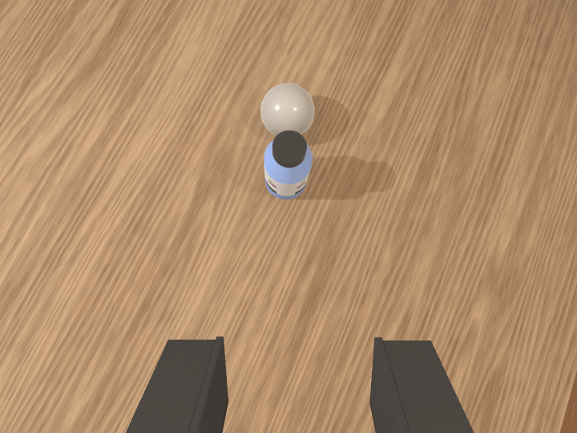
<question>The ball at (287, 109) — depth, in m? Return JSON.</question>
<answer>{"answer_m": 0.418}</answer>
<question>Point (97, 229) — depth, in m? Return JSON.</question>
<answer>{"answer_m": 0.439}</answer>
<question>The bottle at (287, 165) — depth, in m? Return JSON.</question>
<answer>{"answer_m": 0.372}</answer>
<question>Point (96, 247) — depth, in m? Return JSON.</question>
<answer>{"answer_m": 0.435}</answer>
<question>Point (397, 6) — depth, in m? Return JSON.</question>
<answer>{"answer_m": 0.513}</answer>
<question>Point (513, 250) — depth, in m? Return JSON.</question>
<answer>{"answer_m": 0.452}</answer>
